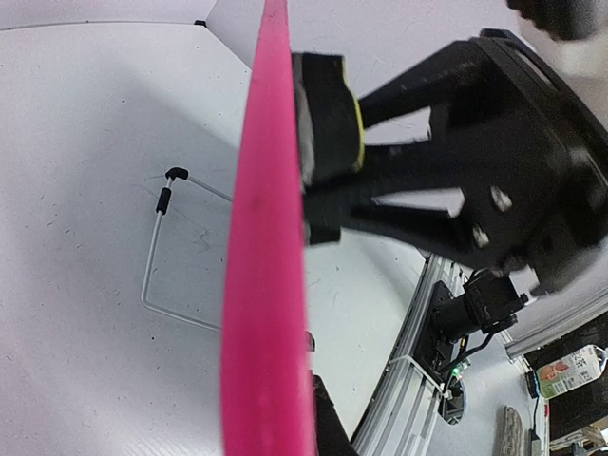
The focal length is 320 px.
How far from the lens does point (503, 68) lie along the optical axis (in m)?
0.084

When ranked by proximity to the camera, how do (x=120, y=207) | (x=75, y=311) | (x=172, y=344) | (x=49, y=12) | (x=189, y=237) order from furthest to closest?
1. (x=49, y=12)
2. (x=189, y=237)
3. (x=120, y=207)
4. (x=172, y=344)
5. (x=75, y=311)

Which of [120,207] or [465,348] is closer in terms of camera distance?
[120,207]

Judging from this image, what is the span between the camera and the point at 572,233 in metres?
0.070

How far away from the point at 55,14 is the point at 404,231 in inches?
24.57

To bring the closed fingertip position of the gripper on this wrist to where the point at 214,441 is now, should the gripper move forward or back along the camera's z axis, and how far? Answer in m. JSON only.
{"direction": "forward", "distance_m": 0.117}

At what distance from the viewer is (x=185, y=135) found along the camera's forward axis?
0.394 meters

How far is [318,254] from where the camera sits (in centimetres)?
41.4

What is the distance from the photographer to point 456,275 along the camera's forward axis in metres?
0.603

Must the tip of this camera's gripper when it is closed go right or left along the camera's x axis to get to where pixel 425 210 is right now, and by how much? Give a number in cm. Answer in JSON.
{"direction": "right", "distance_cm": 4.7}

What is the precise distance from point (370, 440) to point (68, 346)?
29.5cm

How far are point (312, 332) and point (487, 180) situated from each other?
291 mm

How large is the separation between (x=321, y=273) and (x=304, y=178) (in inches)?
12.62

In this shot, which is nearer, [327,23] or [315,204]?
[315,204]

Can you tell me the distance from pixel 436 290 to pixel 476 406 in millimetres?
213

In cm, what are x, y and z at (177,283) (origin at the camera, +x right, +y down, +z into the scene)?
(-10.7, 5.6, 27.7)

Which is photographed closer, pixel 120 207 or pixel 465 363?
pixel 120 207

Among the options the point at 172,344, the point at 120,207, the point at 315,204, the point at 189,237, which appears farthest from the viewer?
the point at 189,237

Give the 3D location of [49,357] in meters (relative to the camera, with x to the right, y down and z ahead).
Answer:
(-0.179, 0.098, 0.174)

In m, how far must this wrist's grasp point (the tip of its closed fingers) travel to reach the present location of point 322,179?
0.065

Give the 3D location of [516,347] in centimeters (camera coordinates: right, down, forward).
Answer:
(49.1, 27.8, 56.9)

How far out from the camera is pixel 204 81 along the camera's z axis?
0.495 m

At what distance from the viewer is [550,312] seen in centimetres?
52.5

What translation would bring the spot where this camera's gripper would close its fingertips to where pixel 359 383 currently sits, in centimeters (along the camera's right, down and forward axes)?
(7.1, 12.9, 23.6)

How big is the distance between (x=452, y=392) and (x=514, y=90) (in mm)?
451

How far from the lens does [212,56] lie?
563 millimetres

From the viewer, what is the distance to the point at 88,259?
0.773ft
